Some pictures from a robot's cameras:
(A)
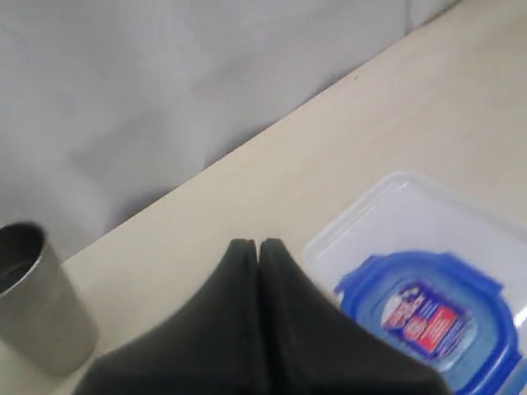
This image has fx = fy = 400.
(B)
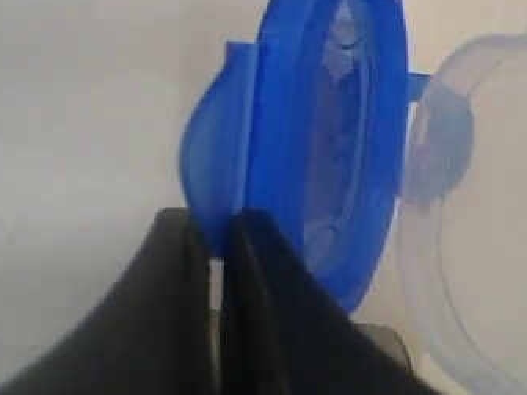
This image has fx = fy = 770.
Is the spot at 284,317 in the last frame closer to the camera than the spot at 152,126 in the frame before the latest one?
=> Yes.
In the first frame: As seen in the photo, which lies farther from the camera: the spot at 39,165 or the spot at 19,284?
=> The spot at 39,165.
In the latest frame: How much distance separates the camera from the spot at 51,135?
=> Around 54.9 centimetres.
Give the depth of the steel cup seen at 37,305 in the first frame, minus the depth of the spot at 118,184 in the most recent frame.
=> -22.2 centimetres.
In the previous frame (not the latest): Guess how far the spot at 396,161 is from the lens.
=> Around 55.4 centimetres.
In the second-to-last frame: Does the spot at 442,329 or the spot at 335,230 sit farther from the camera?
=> The spot at 335,230.
